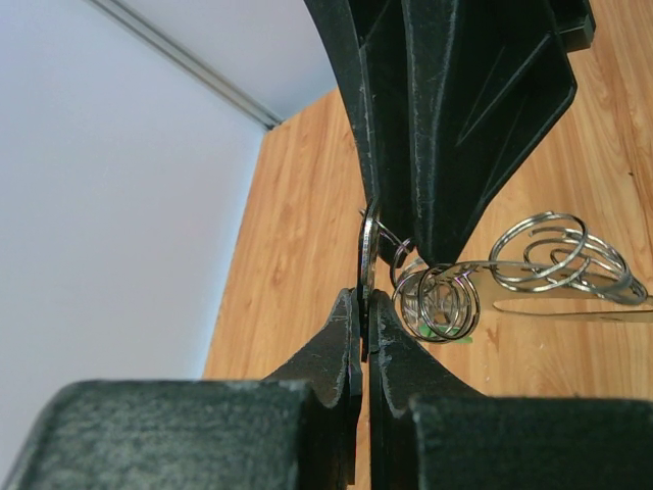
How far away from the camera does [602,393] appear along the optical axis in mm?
298

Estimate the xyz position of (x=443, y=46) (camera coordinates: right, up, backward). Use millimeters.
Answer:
(31, 52, -114)

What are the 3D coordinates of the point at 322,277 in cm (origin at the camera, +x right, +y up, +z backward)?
(-0.3, -4.3, -60.0)

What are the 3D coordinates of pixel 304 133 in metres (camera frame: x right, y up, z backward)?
(-0.038, 0.205, -0.820)

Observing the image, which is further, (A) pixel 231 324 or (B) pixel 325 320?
(A) pixel 231 324

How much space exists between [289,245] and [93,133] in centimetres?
35.8

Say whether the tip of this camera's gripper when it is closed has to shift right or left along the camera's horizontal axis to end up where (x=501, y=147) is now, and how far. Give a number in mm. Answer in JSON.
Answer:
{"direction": "right", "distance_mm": 45}

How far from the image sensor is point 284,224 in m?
0.736

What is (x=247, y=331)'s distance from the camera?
680 millimetres

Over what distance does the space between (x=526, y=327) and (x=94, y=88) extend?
2.452 ft

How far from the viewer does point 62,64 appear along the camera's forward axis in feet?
2.387

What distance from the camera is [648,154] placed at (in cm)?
34.2

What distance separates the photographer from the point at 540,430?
0.032 metres

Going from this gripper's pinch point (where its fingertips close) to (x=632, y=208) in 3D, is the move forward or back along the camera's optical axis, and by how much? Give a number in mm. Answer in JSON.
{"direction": "forward", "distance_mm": 187}

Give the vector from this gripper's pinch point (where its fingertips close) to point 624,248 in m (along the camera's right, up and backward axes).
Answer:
(0.224, 0.016, -0.179)

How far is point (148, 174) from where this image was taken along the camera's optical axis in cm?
77.8

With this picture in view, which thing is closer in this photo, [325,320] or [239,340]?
[325,320]

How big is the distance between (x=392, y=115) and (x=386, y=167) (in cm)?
1.7

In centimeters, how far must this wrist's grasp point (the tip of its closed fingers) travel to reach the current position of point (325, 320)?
41.6

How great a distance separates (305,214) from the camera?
0.698 m

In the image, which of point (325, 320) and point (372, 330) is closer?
point (372, 330)

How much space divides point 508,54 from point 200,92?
859 millimetres

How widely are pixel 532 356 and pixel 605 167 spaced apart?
17.9 centimetres

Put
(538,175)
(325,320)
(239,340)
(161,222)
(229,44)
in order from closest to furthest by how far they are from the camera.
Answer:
(538,175)
(325,320)
(239,340)
(161,222)
(229,44)

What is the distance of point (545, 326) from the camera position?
34.9cm

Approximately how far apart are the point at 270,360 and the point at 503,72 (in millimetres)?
542

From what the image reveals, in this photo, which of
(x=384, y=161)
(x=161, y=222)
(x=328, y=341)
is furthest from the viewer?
(x=161, y=222)
